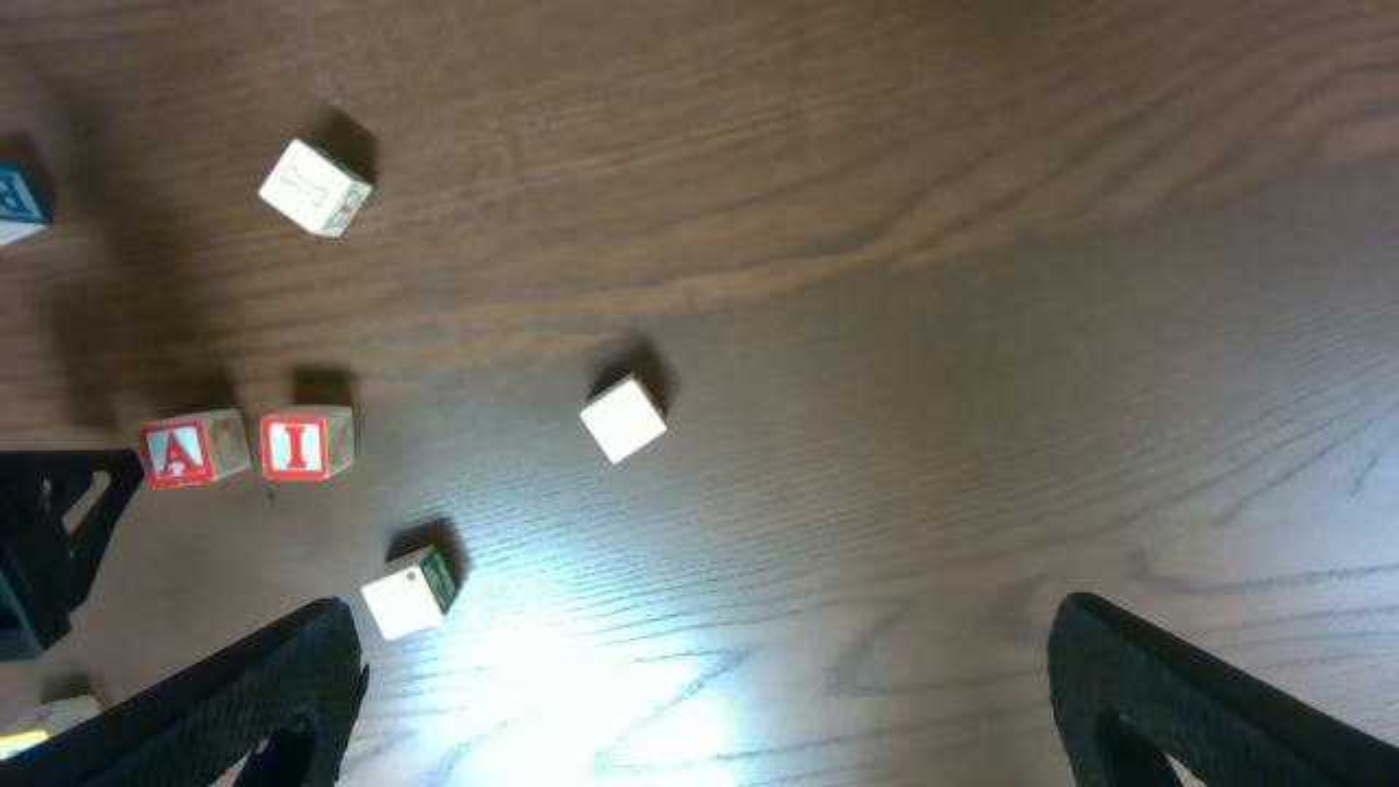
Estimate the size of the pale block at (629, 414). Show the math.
Real span ≈ 3.2 cm
Edge pixels: (594, 438), (651, 400)
Apparent span = √((651 − 594)² + (438 − 400)²) = 69 px
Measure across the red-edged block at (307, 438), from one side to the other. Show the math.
Real span ≈ 3.4 cm
Edge pixels: (307, 407), (307, 479)
Apparent span = 479 − 407 = 72 px
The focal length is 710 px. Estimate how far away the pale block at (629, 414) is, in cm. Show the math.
Distance = focal length × real span ÷ apparent span = 710 × 3.2 ÷ 69 = 32.9 cm
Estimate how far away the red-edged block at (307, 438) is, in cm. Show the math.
Distance = focal length × real span ÷ apparent span = 710 × 3.4 ÷ 72 = 33.5 cm
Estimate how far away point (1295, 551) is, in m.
0.390
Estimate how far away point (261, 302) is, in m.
0.348
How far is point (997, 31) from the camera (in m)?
0.345
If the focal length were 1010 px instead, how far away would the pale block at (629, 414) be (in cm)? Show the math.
Distance = focal length × real span ÷ apparent span = 1010 × 3.2 ÷ 69 = 46.8 cm
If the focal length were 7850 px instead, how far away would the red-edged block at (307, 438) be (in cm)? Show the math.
Distance = focal length × real span ÷ apparent span = 7850 × 3.4 ÷ 72 = 370.7 cm
